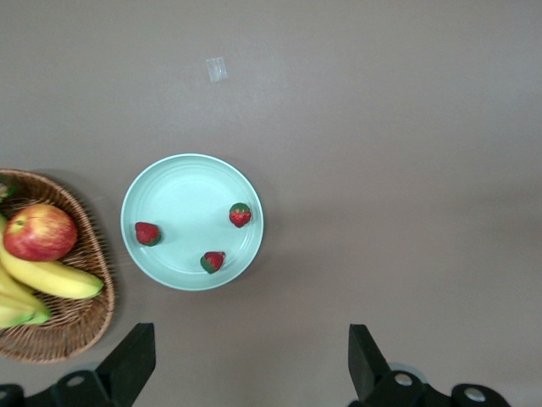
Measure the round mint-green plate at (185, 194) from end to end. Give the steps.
True span ~ 19.9 cm
Opposite edges: (121, 222), (262, 222)
Span in pixels = 262 - 121 = 141 px
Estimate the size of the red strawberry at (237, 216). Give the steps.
True span ~ 3.1 cm
Opposite edges: (232, 222), (247, 206)
Span in pixels = sqrt((247 - 232)**2 + (222 - 206)**2) = 22 px
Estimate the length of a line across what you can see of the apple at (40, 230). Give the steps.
True span ~ 7.2 cm
Opposite edges: (40, 203), (40, 260)
Span in pixels = 260 - 203 = 57 px
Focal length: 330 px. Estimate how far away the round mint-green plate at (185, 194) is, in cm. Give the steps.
Depth = focal length * true span / span in pixels = 330 * 19.9 / 141 = 46.6 cm
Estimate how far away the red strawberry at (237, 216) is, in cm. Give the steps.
Depth = focal length * true span / span in pixels = 330 * 3.1 / 22 = 46.5 cm
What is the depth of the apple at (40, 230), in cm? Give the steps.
Depth = focal length * true span / span in pixels = 330 * 7.2 / 57 = 41.7 cm
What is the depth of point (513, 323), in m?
0.566
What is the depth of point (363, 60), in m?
0.469
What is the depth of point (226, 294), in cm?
51.1
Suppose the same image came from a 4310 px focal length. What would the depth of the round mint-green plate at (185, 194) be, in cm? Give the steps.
Depth = focal length * true span / span in pixels = 4310 * 19.9 / 141 = 608.3 cm
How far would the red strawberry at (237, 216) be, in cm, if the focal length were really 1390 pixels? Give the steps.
Depth = focal length * true span / span in pixels = 1390 * 3.1 / 22 = 195.9 cm
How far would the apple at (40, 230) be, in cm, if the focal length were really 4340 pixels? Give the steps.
Depth = focal length * true span / span in pixels = 4340 * 7.2 / 57 = 548.2 cm
